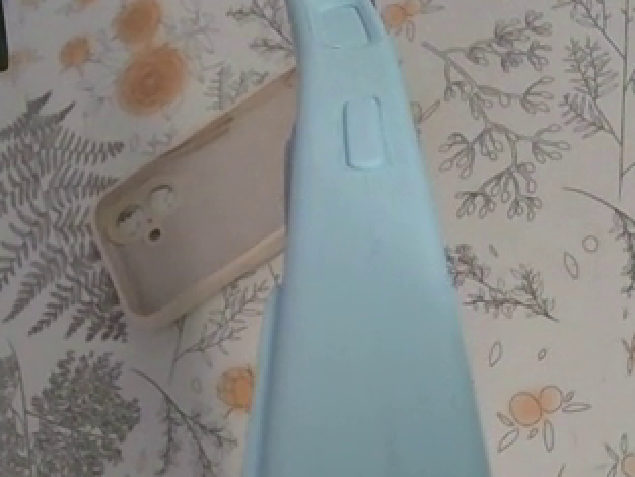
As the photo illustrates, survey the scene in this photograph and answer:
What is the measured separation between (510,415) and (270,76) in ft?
0.654

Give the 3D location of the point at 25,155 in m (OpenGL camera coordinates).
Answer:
(-0.153, 0.044, -0.465)

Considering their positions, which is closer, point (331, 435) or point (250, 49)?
point (331, 435)

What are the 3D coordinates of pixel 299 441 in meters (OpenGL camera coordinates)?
(-0.001, -0.014, -0.062)

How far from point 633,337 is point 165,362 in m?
0.197

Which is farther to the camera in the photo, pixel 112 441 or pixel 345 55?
pixel 112 441

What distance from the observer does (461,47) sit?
0.394m

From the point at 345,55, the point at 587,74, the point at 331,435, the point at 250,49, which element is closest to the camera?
the point at 331,435

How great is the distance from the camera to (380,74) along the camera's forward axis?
10.4 cm

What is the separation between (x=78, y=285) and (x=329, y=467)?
1.242 ft

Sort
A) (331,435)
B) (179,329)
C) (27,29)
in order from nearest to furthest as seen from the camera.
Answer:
(331,435) → (179,329) → (27,29)

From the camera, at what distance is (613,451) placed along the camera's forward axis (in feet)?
1.020

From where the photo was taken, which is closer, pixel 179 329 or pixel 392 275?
pixel 392 275

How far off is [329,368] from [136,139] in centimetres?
39.2

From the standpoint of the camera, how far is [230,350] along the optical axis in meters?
0.380

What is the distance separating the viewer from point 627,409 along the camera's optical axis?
31.4 centimetres

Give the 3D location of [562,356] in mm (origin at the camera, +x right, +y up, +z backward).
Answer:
(93, -44, -329)

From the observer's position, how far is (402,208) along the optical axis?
0.259 feet

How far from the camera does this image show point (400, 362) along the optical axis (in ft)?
0.217

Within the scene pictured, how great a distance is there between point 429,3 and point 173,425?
0.223m

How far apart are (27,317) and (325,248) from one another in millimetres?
380

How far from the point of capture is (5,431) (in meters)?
0.406

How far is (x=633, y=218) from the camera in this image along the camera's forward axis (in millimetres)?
338
